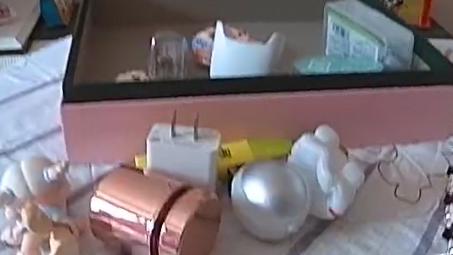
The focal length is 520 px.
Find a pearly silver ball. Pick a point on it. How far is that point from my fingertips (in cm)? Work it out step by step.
Where the fingertips would meet: pixel (196, 245), depth ~ 13.1 cm
Pearly silver ball: pixel (271, 199), depth ~ 27.3 cm
Forward = object depth - fingertip depth = 27.3 - 13.1 = 14.2 cm
Right of the fingertips ~ 4.0 cm
Down from the fingertips ~ 1.3 cm
Distance = sqrt(forward**2 + right**2 + down**2) = sqrt(14.2**2 + 4.0**2 + 1.3**2) = 14.8 cm
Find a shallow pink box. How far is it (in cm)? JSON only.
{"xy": [394, 106], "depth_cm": 35.2}
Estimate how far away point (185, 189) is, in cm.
26.1
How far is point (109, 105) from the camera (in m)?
0.324
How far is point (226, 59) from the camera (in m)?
0.391
